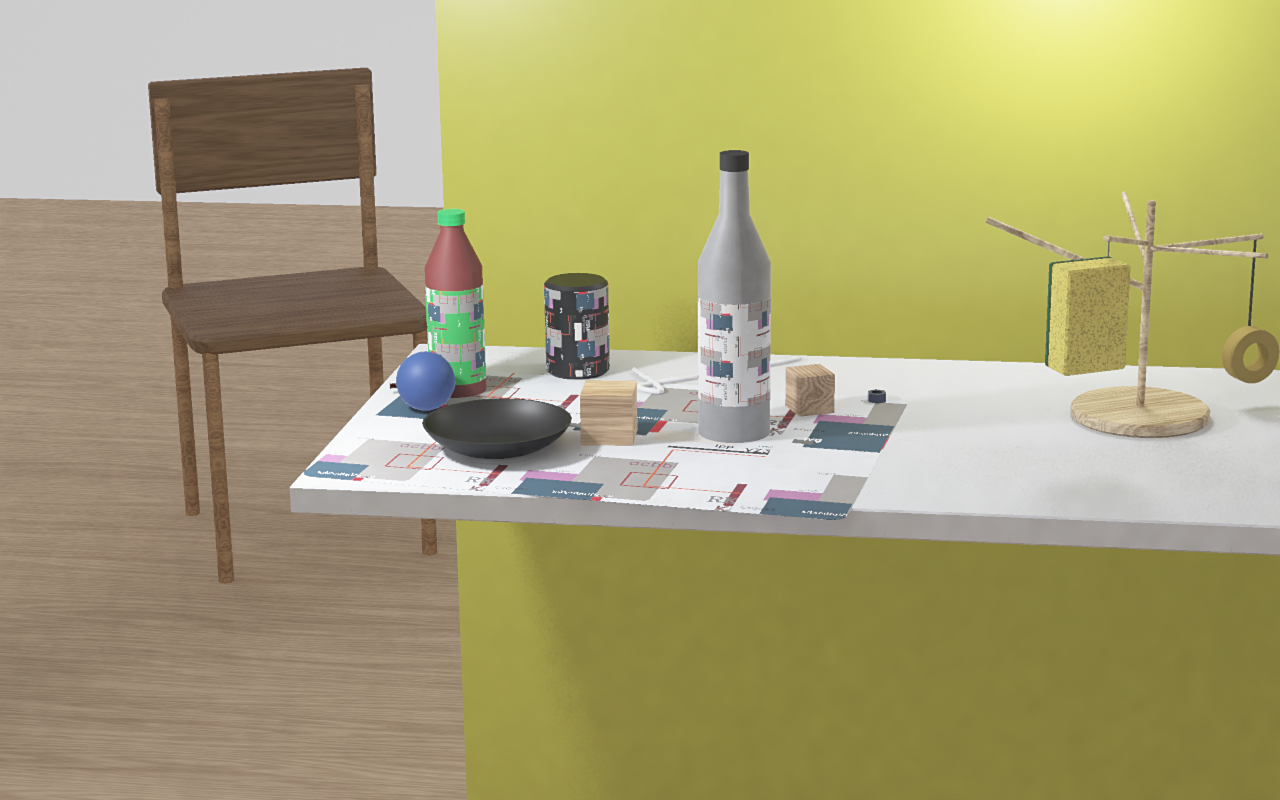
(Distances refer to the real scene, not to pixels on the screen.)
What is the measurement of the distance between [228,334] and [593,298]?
1.552m

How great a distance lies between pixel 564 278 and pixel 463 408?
10.28 inches

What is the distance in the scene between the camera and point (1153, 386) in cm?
254.1

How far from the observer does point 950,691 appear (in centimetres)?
298.6

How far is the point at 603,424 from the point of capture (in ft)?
7.736

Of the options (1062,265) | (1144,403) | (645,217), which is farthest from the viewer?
(645,217)

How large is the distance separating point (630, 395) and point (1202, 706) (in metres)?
1.031

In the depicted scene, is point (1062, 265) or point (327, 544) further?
point (327, 544)

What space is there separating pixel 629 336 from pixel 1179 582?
2.535ft

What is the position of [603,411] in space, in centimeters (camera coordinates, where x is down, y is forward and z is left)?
(1.2, 235.4, 3.8)

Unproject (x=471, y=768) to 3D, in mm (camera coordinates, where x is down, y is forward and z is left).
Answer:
(511, 3131, 234)

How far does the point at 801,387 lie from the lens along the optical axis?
2441mm

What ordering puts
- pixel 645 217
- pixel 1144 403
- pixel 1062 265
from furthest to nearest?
pixel 645 217 > pixel 1144 403 > pixel 1062 265

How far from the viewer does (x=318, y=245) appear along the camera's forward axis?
660.2 centimetres

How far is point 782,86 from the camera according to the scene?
2782 mm

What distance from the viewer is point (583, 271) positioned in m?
2.892

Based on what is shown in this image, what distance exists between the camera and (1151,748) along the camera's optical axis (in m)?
2.967

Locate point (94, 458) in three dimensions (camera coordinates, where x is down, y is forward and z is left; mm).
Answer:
(124, 4765, 1152)

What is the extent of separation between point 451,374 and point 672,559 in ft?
2.047

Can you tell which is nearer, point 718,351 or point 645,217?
point 718,351

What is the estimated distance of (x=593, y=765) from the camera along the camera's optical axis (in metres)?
3.100

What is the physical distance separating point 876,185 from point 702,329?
540 mm
